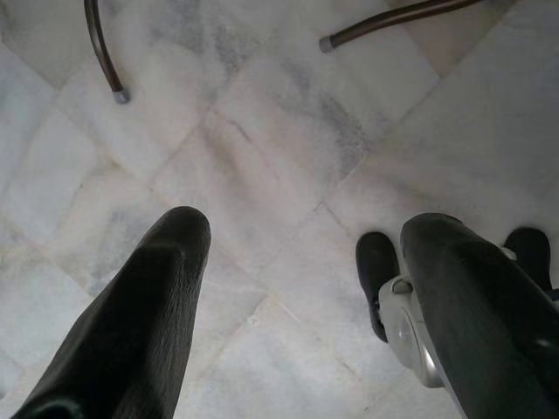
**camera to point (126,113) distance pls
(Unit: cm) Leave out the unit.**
68.4

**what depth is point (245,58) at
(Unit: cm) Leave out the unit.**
65.1

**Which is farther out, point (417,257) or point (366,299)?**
point (366,299)

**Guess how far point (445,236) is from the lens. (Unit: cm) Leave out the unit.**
8.5

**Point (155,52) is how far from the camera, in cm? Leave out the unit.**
67.3

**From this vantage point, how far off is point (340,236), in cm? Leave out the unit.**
63.2

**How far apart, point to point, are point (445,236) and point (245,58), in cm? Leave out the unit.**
64.0

